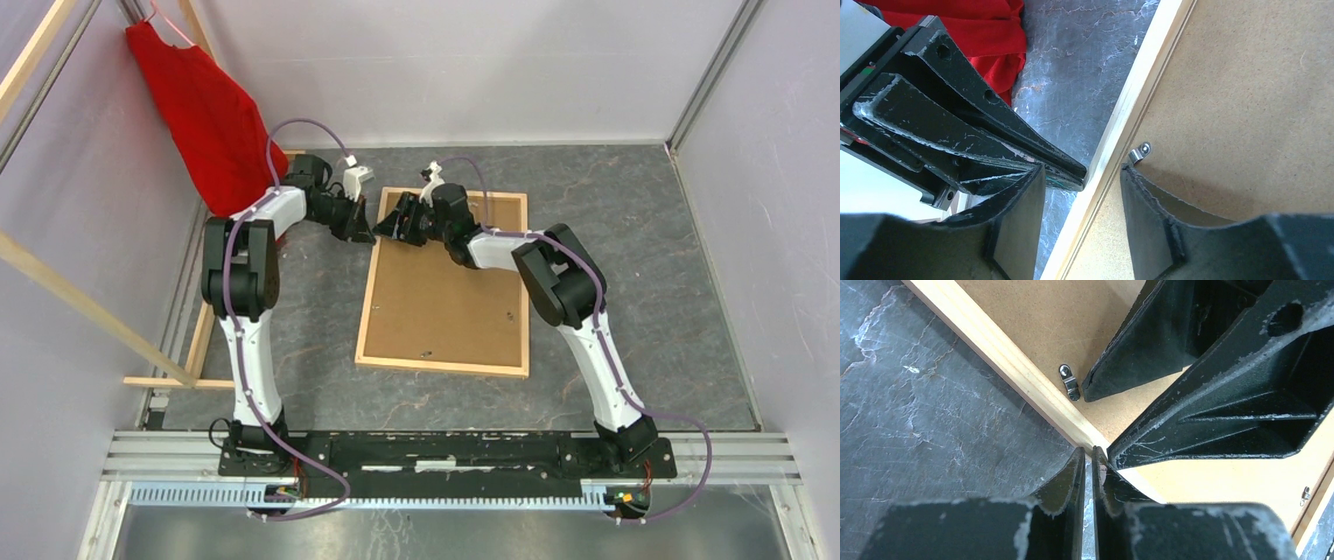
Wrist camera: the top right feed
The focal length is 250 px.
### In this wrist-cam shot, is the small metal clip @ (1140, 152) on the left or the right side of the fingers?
For the small metal clip @ (1140, 152), it's right.

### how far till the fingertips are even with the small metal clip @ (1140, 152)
Approx. 0.7cm.

